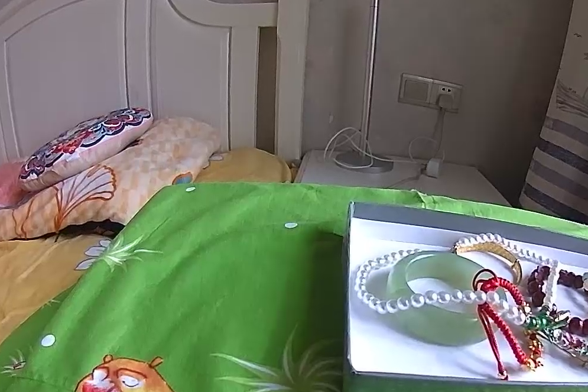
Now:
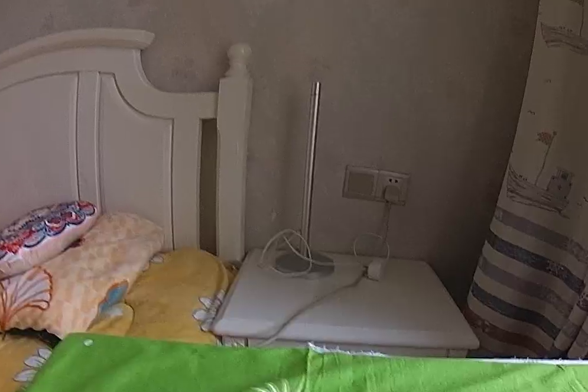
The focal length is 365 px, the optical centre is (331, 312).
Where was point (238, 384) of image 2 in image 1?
hidden
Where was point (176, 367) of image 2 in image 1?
[297, 198]
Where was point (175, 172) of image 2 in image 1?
[232, 77]
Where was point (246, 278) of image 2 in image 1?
[310, 172]
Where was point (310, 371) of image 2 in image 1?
[426, 202]
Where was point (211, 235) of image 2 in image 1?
[269, 136]
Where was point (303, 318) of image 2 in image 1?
hidden
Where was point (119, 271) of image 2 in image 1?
[183, 163]
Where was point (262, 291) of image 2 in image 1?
[329, 181]
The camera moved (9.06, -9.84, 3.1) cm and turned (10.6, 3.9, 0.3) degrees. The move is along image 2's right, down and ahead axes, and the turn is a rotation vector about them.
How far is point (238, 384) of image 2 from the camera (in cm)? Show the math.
In image 1: hidden, so can't triangulate
Estimated depth ≈ 31.8 cm
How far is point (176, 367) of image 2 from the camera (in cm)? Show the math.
In image 1: (297, 198)
Lens distortion: too large to triangulate
Estimated depth ≈ 32.4 cm
